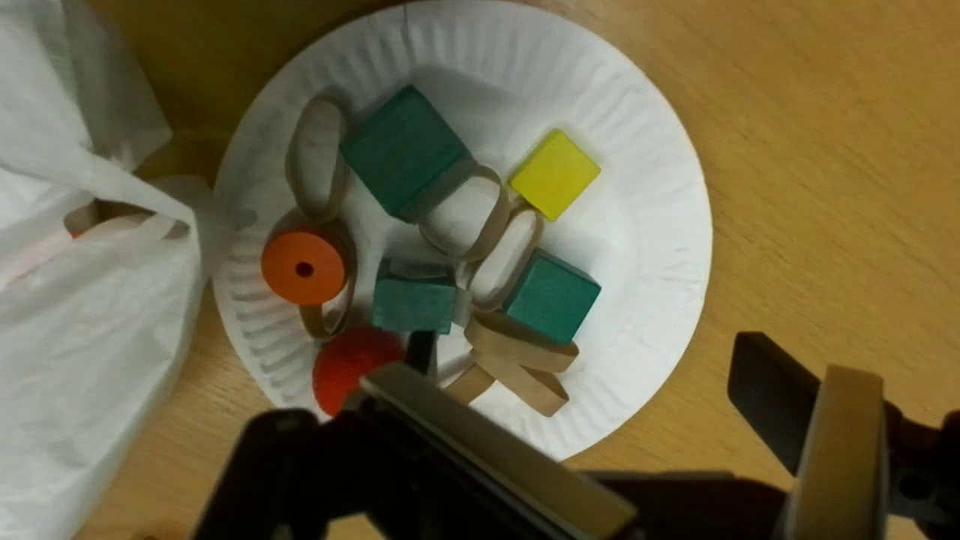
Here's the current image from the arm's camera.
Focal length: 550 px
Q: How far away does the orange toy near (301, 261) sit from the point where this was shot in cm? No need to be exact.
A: about 23cm
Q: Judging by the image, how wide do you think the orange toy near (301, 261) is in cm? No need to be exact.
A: about 3cm
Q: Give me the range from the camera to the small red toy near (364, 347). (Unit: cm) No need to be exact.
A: about 24cm
